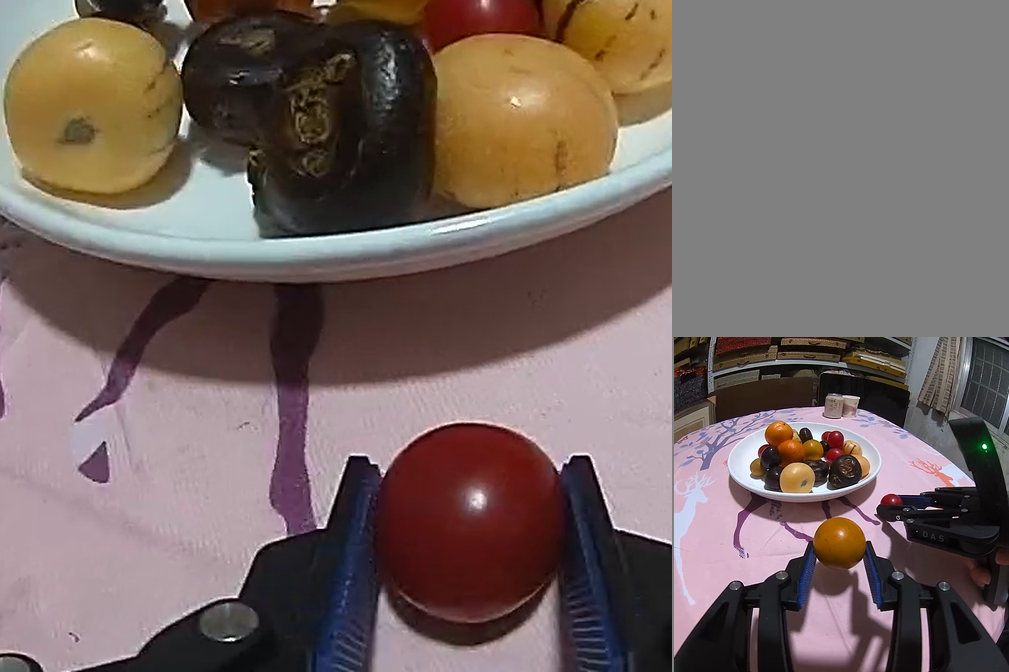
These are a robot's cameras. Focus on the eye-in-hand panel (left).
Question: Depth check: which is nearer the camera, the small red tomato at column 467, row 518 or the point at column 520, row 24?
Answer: the small red tomato at column 467, row 518

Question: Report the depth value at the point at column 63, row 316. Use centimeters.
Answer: 17.4 centimeters

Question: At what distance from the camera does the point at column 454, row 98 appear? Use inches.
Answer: 5.5 inches

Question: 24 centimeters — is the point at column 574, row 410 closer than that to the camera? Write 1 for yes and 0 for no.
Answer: 1

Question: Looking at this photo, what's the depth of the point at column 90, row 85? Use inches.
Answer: 6.0 inches

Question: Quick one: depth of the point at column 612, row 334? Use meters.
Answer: 0.144 meters

